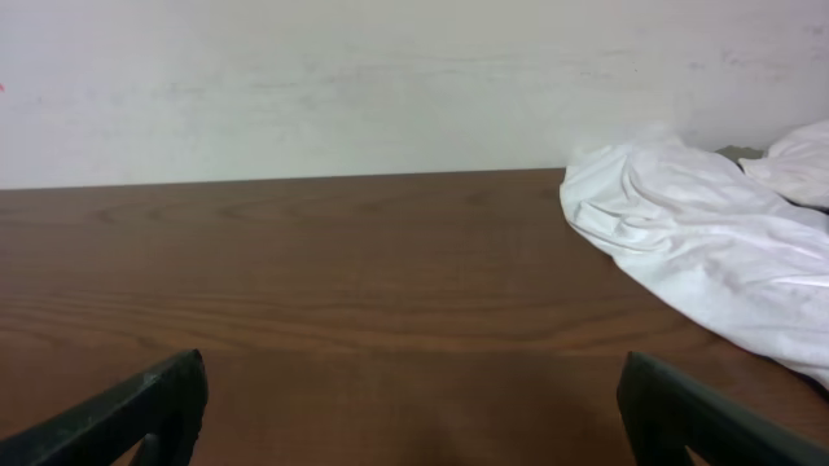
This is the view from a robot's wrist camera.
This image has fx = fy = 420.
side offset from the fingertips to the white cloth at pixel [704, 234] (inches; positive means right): 10.0
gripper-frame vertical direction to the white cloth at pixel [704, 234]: down
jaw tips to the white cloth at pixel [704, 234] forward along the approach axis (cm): 25.9
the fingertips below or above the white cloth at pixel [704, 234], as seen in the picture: below
